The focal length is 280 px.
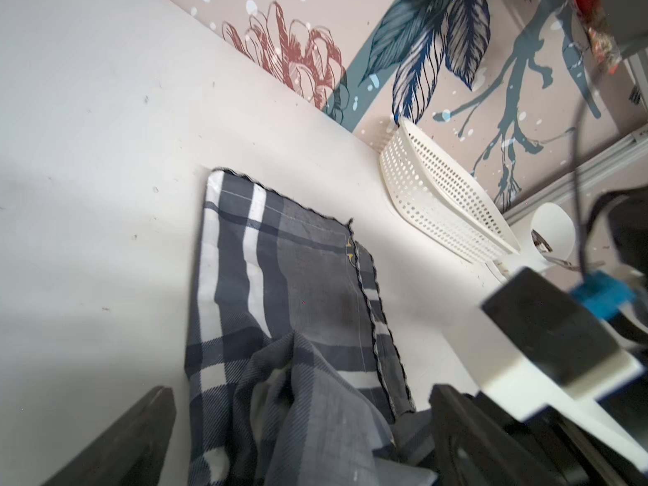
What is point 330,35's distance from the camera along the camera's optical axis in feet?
1.585

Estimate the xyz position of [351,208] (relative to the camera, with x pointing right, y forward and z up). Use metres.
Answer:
(0.040, 0.424, 0.049)

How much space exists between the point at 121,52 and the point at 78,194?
0.191 m

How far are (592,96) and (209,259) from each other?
2.832 ft

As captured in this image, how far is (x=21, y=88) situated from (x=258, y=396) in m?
0.268

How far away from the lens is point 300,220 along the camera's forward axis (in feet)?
1.048

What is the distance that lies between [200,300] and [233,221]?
0.275 ft

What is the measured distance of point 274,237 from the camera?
0.916 feet

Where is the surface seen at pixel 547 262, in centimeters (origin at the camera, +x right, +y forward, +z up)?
(49.3, 65.9, -3.9)

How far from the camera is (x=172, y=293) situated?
186mm

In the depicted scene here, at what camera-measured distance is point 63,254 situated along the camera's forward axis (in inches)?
6.11

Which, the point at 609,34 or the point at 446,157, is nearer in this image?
the point at 609,34

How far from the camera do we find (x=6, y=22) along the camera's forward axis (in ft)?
0.681

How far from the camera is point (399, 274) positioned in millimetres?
412

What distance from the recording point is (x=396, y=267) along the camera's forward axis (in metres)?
0.417

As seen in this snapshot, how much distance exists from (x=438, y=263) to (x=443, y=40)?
384mm

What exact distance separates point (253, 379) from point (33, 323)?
118 mm

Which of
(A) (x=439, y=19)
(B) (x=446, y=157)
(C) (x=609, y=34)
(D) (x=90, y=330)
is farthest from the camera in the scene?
(B) (x=446, y=157)

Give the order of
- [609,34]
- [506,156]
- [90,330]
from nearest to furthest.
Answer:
1. [90,330]
2. [609,34]
3. [506,156]

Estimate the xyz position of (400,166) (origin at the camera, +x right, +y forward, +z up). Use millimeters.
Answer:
(138, 521, 132)

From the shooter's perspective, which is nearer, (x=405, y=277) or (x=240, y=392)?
(x=240, y=392)

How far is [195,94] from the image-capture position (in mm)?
321
